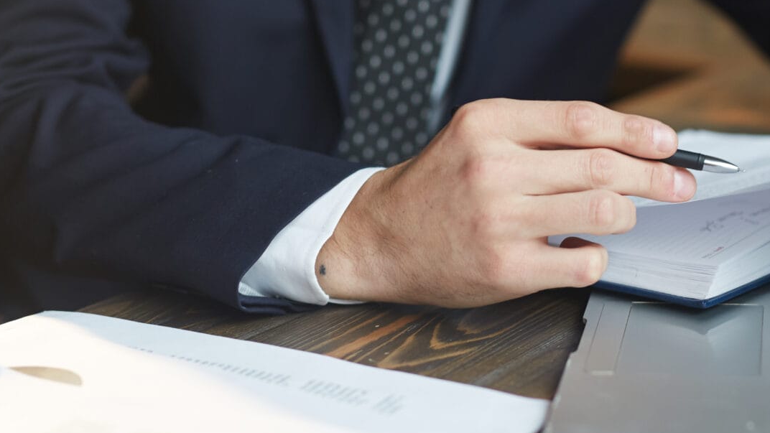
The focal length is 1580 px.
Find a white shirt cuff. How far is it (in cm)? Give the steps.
Pixel: (302, 248)
Endpoints: (265, 296), (366, 167)
Apparent size = √((366 − 265)² + (296 − 167)²) = 164 px
Real size ≈ 6.9 cm
Depth = focal length × real size / apparent size = 1580 × 6.9 / 164 = 66.5 cm
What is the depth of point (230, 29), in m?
0.881
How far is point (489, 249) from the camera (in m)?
0.631
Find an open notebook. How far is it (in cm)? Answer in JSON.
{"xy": [744, 222], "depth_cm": 69.8}
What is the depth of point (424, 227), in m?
0.640
